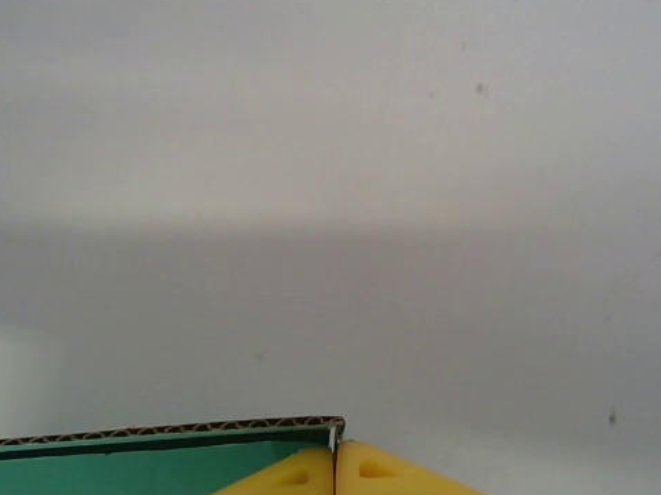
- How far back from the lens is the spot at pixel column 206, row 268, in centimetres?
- The range from the camera to the spot at pixel column 206, row 268 is 20.2 cm.
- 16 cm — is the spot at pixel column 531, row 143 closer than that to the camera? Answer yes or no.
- no
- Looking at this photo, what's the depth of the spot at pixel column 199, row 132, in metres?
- From the viewpoint of this photo, the spot at pixel column 199, row 132 is 0.218 m away.
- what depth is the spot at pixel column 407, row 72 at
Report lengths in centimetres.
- From the viewpoint of this photo, the spot at pixel column 407, row 72 is 21.6 cm away.
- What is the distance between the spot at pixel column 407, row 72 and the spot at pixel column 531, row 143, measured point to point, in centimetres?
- Straight-line distance, the spot at pixel column 407, row 72 to the spot at pixel column 531, row 143: 5.5 cm.
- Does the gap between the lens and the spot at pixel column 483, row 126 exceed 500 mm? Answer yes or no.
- no
